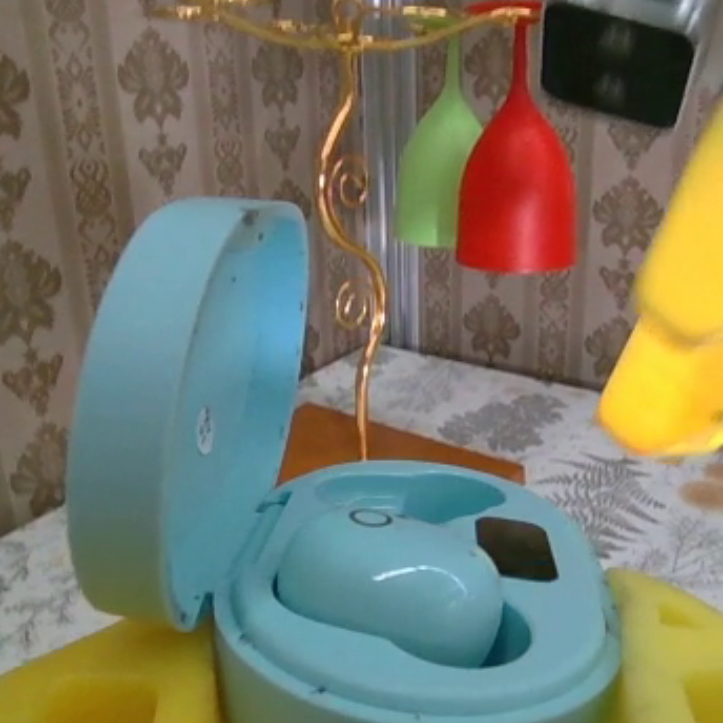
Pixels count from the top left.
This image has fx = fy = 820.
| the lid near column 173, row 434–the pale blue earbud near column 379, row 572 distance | 0.9 in |
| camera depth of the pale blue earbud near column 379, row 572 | 2.8 in |
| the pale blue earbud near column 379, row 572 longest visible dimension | 0.8 in |
